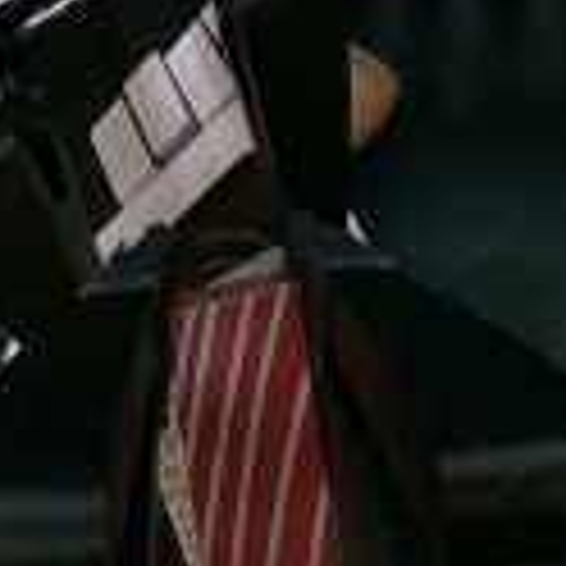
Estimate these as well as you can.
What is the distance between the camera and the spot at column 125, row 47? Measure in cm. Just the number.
37.6
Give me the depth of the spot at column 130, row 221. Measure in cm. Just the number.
32.4
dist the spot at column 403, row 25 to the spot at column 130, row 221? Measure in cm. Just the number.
14.3
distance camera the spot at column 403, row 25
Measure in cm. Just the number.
33.2
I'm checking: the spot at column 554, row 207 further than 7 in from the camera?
Yes.
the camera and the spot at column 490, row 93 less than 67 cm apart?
Yes.
